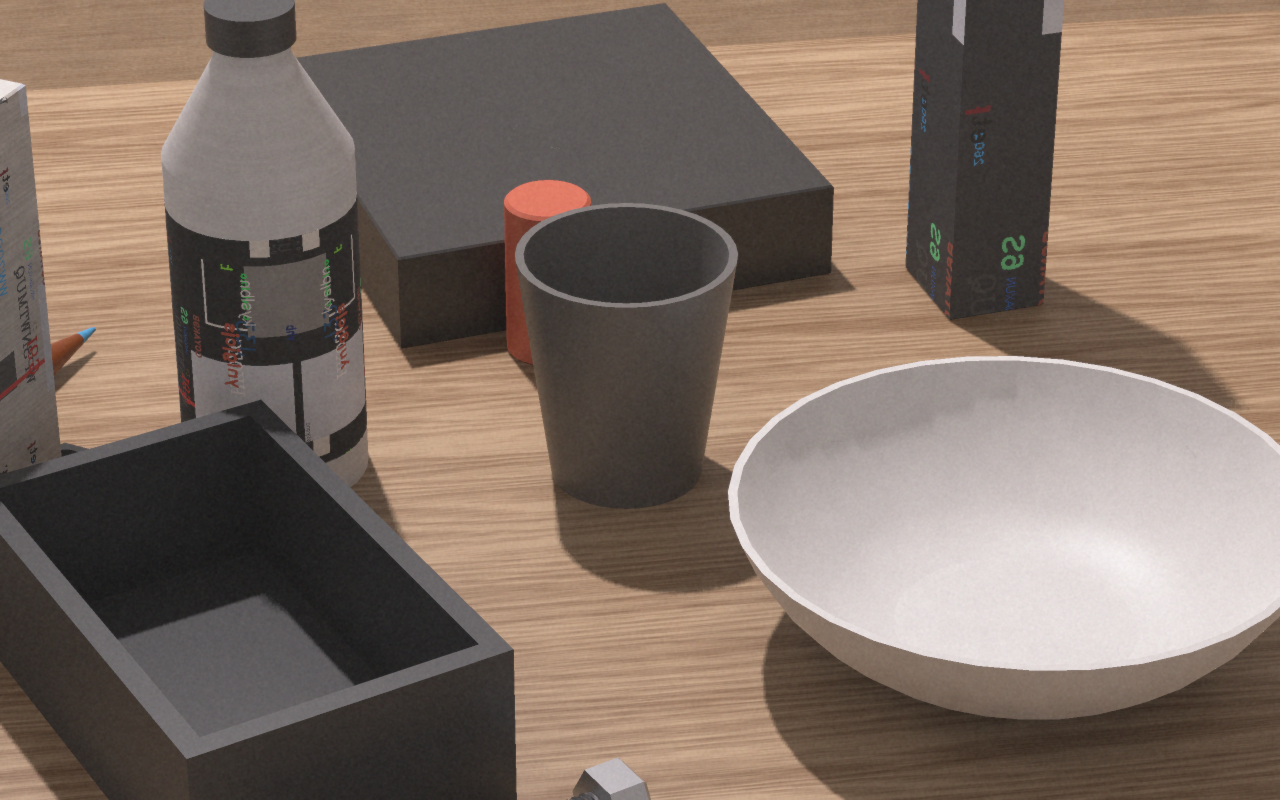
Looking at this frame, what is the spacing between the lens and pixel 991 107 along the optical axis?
1.289 meters

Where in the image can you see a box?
[557, 123]

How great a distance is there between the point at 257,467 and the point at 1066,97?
0.484 metres

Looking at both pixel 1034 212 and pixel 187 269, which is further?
pixel 1034 212

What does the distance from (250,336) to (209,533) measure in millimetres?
68

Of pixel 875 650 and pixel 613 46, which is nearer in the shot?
pixel 875 650

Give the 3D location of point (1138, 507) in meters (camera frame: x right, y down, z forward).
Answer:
(0.169, 0.036, 1.182)

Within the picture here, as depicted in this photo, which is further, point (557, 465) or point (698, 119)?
point (698, 119)

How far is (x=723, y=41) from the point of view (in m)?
3.711

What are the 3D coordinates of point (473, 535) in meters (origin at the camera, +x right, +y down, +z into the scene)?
(-0.057, 0.047, 1.199)

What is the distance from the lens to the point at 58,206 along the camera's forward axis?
1.412 m

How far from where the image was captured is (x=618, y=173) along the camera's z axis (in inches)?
53.20

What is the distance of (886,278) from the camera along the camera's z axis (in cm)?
136.0

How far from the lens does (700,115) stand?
1396mm

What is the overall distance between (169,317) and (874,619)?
1.096 feet

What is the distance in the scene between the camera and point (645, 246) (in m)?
1.228

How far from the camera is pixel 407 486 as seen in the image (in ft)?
4.023

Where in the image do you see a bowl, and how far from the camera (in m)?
[1016,532], 1.189 m

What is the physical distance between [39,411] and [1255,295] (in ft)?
1.559
